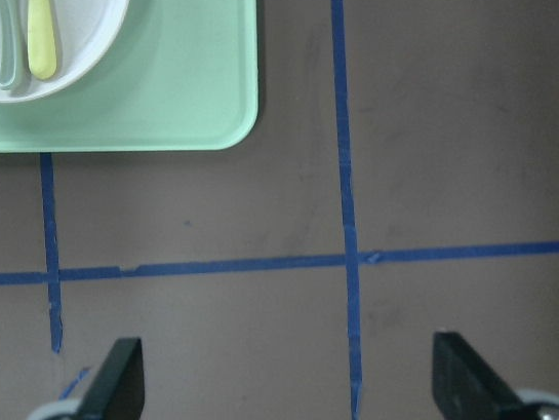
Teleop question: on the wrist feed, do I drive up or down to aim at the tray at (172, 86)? up
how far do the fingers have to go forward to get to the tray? about 23.5 cm
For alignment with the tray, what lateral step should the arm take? left by 7.6 cm
